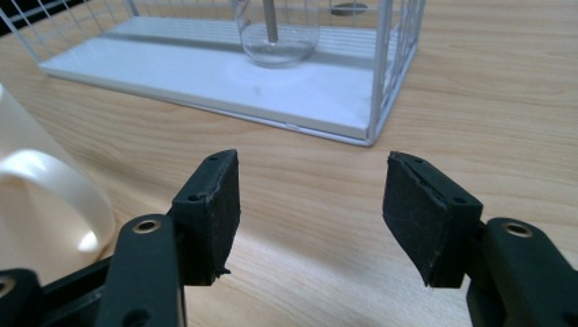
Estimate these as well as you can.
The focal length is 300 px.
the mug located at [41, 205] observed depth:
130 millimeters
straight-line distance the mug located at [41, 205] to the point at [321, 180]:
141 millimeters
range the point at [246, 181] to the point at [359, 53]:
156 millimeters
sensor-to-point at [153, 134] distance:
245 millimeters
